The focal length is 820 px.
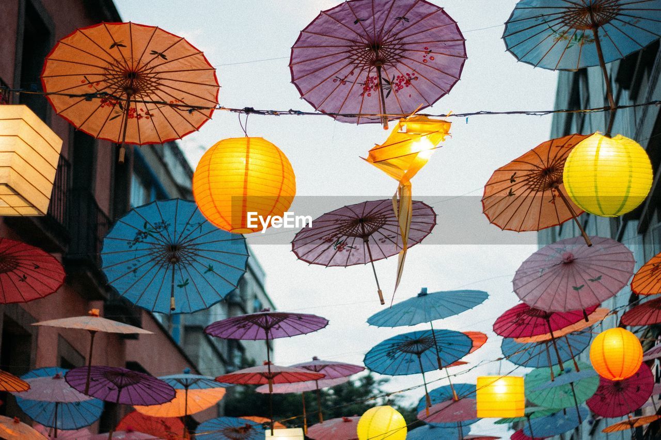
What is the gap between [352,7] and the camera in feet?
22.7

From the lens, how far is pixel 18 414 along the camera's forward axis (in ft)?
36.3

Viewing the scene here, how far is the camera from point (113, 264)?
9.09 meters

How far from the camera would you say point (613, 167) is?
6.57 meters

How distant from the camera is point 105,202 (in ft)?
50.4

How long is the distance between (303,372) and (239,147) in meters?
4.24

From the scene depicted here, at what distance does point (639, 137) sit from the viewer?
11883 mm

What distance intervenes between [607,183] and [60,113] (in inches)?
193

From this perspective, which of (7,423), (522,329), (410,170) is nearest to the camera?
(410,170)

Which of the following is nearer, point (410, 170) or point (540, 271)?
point (410, 170)

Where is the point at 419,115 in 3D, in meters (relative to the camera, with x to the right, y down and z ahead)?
(0.74, -0.87, 6.79)

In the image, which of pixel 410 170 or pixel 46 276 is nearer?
pixel 410 170

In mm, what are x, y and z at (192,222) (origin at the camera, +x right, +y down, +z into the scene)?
(-1549, 23, 9203)

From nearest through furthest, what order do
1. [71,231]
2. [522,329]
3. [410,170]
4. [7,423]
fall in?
[410,170] → [7,423] → [522,329] → [71,231]

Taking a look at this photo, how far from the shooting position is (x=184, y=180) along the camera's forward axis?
2386cm

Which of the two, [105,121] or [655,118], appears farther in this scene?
[655,118]

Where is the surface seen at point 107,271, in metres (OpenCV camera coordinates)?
(-2.48, 0.57, 9.09)

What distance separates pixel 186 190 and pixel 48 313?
11764 millimetres

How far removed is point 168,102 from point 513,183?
3.72 meters

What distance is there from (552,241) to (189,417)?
44.4 feet

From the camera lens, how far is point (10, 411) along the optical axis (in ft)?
35.8

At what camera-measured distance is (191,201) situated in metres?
9.26

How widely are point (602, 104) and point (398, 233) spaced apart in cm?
801
